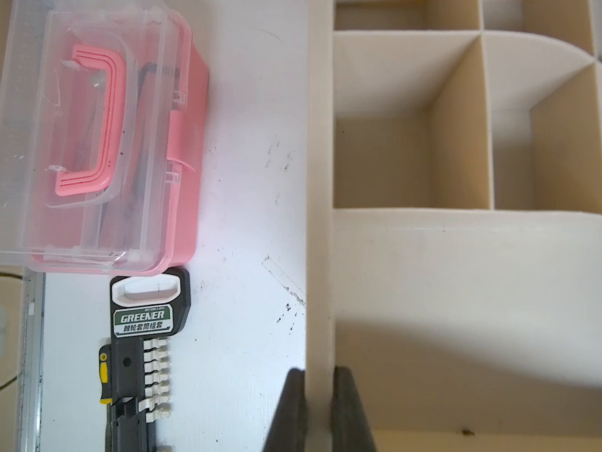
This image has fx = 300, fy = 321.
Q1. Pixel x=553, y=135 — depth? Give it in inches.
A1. approximately 4.9 inches

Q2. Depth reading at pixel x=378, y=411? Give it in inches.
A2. approximately 5.1 inches

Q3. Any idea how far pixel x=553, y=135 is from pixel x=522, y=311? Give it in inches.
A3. approximately 2.9 inches

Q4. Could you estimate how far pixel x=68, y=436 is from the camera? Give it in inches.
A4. approximately 15.2 inches

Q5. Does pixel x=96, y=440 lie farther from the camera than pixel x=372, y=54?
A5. yes

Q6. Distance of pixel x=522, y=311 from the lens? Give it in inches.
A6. approximately 5.1 inches

